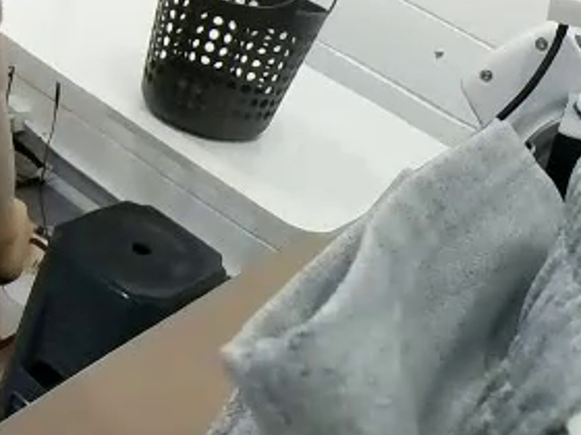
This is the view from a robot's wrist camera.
Prompt: Tell me which of the black stool seen at (117, 288) and the spot at pixel (430, 119) sits nearer to the lens. Use a full sentence.
Response: Out of the black stool seen at (117, 288) and the spot at pixel (430, 119), closest to the camera is the black stool seen at (117, 288).

Prompt: Which one is less deep in the scene, the spot at pixel (127, 9) or the spot at pixel (175, 201)? Use a full sentence.
Response: Of the spot at pixel (175, 201) and the spot at pixel (127, 9), the one nearer the lens is the spot at pixel (127, 9).

Prompt: How far into the scene is the spot at pixel (111, 63), counting from the camera, in cm? No need to be exact. Use a full sentence.
Response: The distance from the camera to the spot at pixel (111, 63) is 111 centimetres.

Prompt: How far away does the spot at pixel (144, 239) sit from the point where this was shot, in cm? No need to be exact. Use a full sentence.
Response: The spot at pixel (144, 239) lies at roughly 130 centimetres from the camera.

Prompt: how far is the black stool seen at (117, 288) from the spot at pixel (111, 63) in real life
Measure in cm. No need to be exact. Use a full sentence.
Response: Measured point to point, the spot at pixel (111, 63) and the black stool seen at (117, 288) are 35 centimetres apart.

Prompt: How far away from the viewer does the spot at pixel (23, 342) sit, in cm? No need to be exact. Use a full sentence.
Response: The camera is separated from the spot at pixel (23, 342) by 130 centimetres.

Prompt: What's the z-distance of the spot at pixel (61, 353) from the camera, in cm? No need to be exact. Use a full sentence.
Response: Relative to the camera, the spot at pixel (61, 353) sits at a depth of 125 centimetres.

